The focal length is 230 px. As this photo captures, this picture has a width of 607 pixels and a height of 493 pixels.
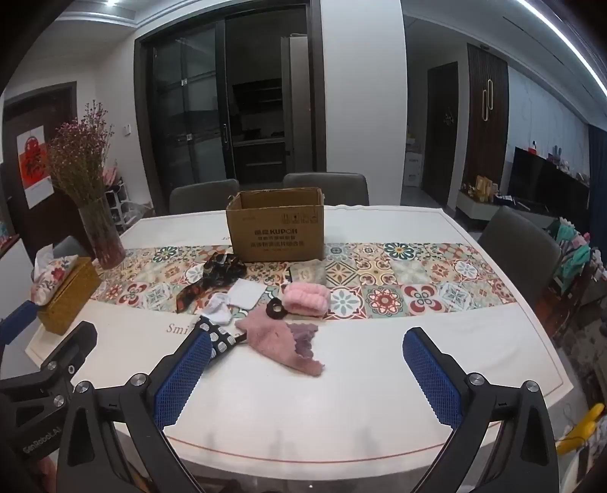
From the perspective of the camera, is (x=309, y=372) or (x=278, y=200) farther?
(x=278, y=200)

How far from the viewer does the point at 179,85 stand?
4.208 ft

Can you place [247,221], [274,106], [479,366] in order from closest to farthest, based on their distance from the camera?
1. [479,366]
2. [247,221]
3. [274,106]

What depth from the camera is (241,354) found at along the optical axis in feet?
1.240

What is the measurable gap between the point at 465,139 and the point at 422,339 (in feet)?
9.950

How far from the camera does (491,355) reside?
32.1 cm

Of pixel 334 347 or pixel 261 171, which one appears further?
pixel 261 171

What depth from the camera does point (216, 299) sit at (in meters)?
0.454

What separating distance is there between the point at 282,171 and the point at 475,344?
11.735 ft

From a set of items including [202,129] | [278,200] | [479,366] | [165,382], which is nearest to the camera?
[165,382]

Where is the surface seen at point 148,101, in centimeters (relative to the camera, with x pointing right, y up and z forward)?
(-136.4, 137.9, 130.0)

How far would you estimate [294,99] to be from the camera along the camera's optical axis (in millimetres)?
1505

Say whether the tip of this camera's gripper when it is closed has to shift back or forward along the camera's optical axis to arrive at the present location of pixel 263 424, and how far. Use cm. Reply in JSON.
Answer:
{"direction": "forward", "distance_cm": 14.5}

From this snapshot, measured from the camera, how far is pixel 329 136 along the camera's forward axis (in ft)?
4.847

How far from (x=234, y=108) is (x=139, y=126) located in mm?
2164

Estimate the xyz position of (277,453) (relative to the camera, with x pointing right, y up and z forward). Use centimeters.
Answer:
(-4.1, -26.1, 23.7)

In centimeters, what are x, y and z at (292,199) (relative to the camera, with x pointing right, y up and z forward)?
(-4.1, 17.7, 65.0)

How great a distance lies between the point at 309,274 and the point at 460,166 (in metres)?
2.810

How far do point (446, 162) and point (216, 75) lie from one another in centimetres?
293.1

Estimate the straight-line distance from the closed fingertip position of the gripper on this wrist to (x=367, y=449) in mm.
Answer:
257

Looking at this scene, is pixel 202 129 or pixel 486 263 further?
pixel 202 129

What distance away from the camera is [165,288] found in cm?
53.0

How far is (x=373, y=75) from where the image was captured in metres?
1.184

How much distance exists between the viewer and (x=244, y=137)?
3352mm

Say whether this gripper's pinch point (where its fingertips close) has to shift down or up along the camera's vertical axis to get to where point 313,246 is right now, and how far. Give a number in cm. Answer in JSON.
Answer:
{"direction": "up", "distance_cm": 7.2}

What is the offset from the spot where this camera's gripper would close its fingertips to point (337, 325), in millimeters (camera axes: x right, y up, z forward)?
(55, -85, 298)

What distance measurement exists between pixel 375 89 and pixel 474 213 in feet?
5.649
